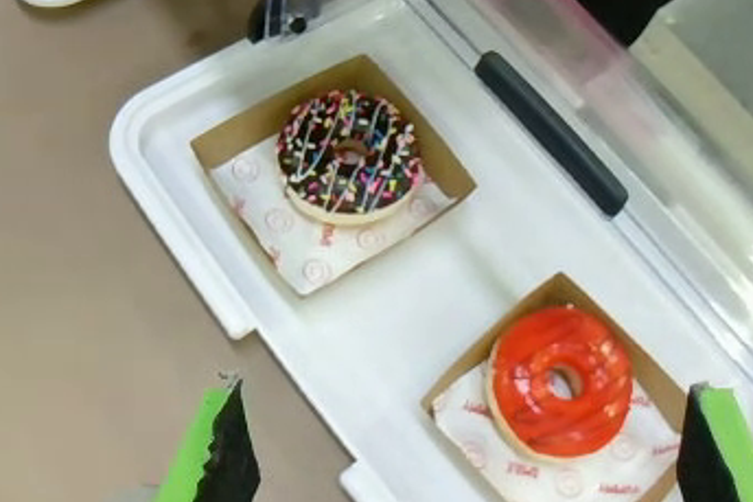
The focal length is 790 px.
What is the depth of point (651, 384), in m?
0.485
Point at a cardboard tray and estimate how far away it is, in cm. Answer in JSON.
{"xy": [559, 290], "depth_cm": 49.6}
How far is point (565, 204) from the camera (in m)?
0.559
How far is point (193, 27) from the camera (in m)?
0.569
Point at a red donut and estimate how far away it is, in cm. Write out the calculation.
Position in the image: (568, 419)
Opposite edges: (559, 307), (559, 457)
Size in the image = 457 - 307 = 150 px
True size ~ 9.2 cm
Depth = focal length * true size / size in the image = 790 * 9.2 / 150 = 48.5 cm
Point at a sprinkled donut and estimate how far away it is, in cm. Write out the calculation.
Position in the image: (349, 147)
Opposite edges: (283, 173), (417, 140)
Size in the image = sqrt((417 - 283)**2 + (173 - 140)**2) = 138 px
True size ~ 9.0 cm
Depth = focal length * true size / size in the image = 790 * 9.0 / 138 = 51.5 cm
